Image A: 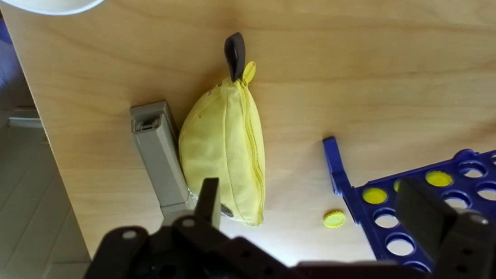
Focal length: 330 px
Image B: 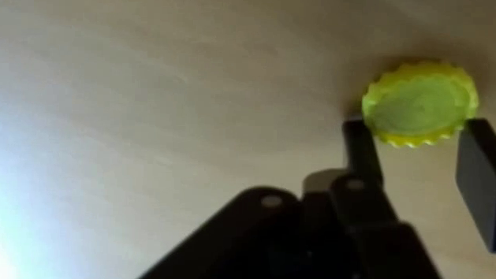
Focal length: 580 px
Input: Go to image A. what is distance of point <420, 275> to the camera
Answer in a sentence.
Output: Point <420, 275> sits about 9.1 centimetres away.
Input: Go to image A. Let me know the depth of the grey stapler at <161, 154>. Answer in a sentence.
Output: That's 32.6 centimetres.
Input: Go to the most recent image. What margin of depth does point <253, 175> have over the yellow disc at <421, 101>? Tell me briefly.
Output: Approximately 3.7 centimetres.
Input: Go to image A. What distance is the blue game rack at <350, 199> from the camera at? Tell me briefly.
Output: Somewhere near 36.3 centimetres.
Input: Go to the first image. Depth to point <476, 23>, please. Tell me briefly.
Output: Roughly 31.7 centimetres from the viewpoint.
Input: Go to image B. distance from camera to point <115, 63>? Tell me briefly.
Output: Close to 14.6 centimetres.
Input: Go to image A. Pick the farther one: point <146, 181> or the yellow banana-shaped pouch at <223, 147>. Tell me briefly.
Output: Point <146, 181>, I'd say.
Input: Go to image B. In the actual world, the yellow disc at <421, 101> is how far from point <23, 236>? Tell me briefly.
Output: Straight line: 14.7 centimetres.
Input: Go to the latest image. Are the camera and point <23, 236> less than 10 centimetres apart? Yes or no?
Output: no
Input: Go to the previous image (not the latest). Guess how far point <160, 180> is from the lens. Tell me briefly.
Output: Roughly 33.8 centimetres from the viewpoint.
